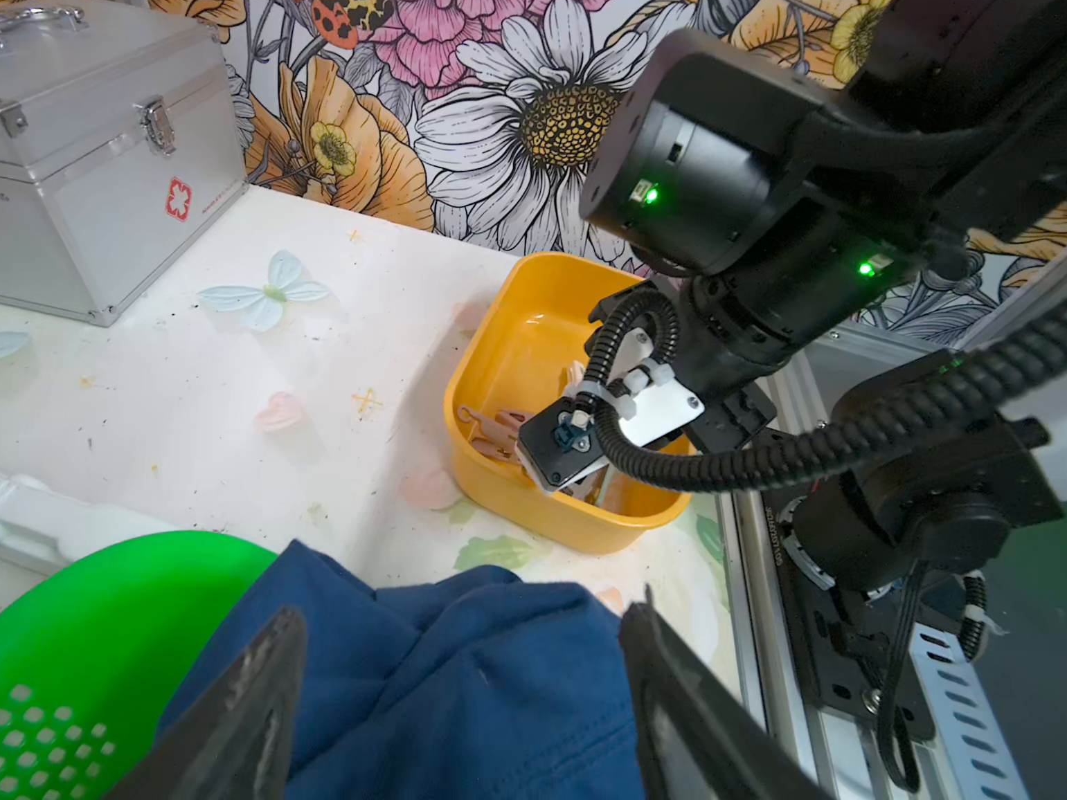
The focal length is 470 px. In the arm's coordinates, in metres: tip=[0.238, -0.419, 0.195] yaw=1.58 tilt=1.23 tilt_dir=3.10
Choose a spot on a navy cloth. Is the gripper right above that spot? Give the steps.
Navy cloth: at (463, 694)
Spot straight below the gripper: (446, 692)
Error right in the image ≈ 0.004 m
Error up in the image ≈ 0.000 m
Image right, in the arm's axes = (cos(yaw), sin(yaw)) = (cos(1.58), sin(1.58)) = (-0.009, 1.000)
Image up, in the arm's axes = (-sin(yaw), cos(yaw)) = (-1.000, -0.009)
Move = error right * image right + error up * image up = 0.004 * (-0.009, 1.000) + 0.000 * (-1.000, -0.009) = (0.000, 0.004) m
Goal = tip + move = (0.238, -0.419) + (0.000, 0.004) = (0.238, -0.415) m
Distance to move = sqrt(0.000^2 + 0.004^2) = 0.004 m
Lined up (within 0.02 m)? 0.004 < 0.02, so yes
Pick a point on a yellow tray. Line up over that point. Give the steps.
Yellow tray: at (532, 334)
Spot straight below the gripper: (446, 692)
Error right in the image ≈ 0.089 m
Error up in the image ≈ 0.308 m
Image right, in the arm's axes = (cos(yaw), sin(yaw)) = (cos(1.58), sin(1.58)) = (-0.009, 1.000)
Image up, in the arm's axes = (-sin(yaw), cos(yaw)) = (-1.000, -0.009)
Move = error right * image right + error up * image up = 0.089 * (-0.009, 1.000) + 0.308 * (-1.000, -0.009) = (-0.309, 0.086) m
Goal = tip + move = (0.238, -0.419) + (-0.309, 0.086) = (-0.071, -0.333) m
Distance to move = sqrt((-0.309)^2 + 0.086^2) = 0.321 m
Lined up before the move (within 0.02 m)? 0.321 >= 0.02, so no
